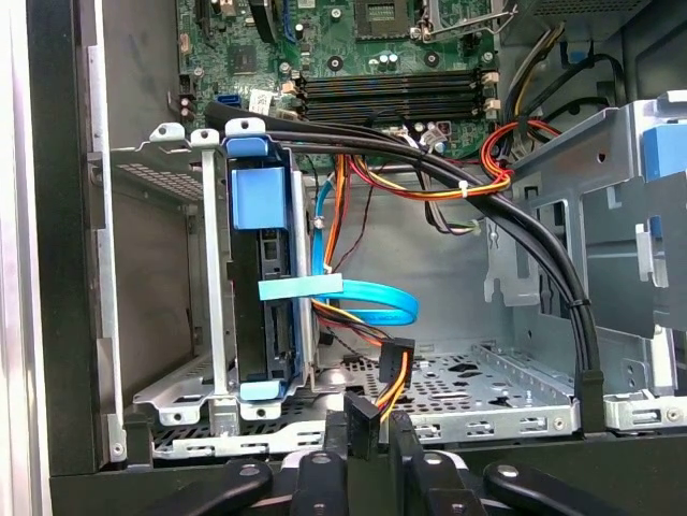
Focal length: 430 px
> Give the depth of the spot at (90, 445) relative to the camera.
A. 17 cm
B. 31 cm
A
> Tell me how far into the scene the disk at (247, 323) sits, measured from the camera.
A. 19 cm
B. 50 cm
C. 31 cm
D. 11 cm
A
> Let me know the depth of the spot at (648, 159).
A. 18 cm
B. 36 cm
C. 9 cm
A
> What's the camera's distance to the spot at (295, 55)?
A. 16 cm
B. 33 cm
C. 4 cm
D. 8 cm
B
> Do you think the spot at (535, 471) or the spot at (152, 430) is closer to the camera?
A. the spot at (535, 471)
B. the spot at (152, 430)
A
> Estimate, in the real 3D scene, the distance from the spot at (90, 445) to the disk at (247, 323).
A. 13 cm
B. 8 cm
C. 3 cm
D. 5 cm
B
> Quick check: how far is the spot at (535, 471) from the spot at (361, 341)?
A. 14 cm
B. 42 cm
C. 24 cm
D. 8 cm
C
